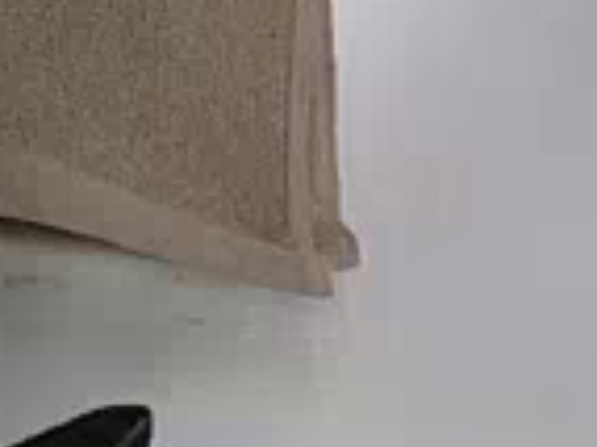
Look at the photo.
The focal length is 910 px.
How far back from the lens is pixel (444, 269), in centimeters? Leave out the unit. 36.9
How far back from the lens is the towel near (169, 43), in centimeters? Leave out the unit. 29.6
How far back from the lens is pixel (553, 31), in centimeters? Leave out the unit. 45.2
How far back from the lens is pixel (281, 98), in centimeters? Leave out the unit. 31.7
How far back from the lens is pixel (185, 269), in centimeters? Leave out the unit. 29.8
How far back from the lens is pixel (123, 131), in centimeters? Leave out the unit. 27.6
